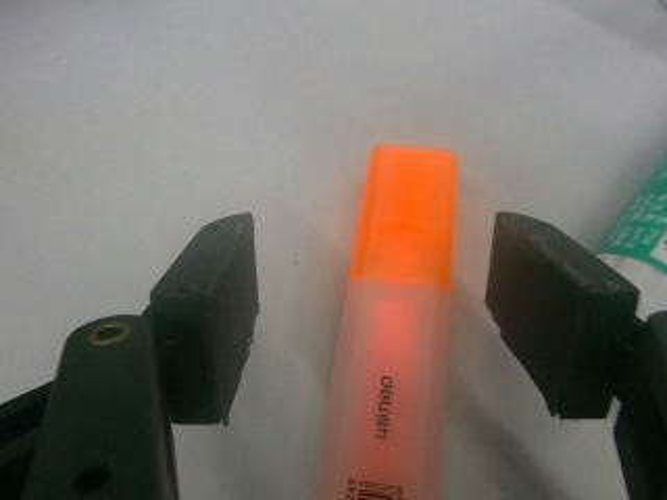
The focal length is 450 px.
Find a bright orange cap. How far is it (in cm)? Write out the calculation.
Location: (407, 213)
Edge pixels: (361, 209), (454, 222)
Size in pixels = √((454 - 361)² + (222 - 209)²) = 94 px
Actual size ≈ 2.3 cm
Depth = focal length · actual size / size in pixels = 450 · 2.3 / 94 = 11.0 cm
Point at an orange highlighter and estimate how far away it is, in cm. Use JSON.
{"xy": [382, 442], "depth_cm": 9.0}
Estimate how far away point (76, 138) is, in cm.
14.9
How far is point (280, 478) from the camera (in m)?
0.102
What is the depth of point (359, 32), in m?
0.165
